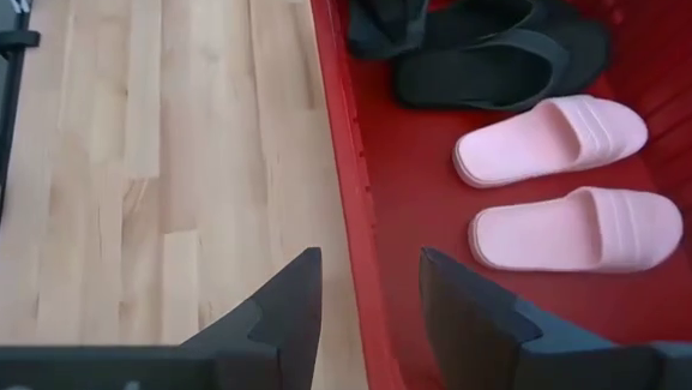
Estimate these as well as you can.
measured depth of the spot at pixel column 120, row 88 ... 561 millimeters
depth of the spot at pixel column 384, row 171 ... 528 millimeters
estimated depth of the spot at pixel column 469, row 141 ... 522 millimeters
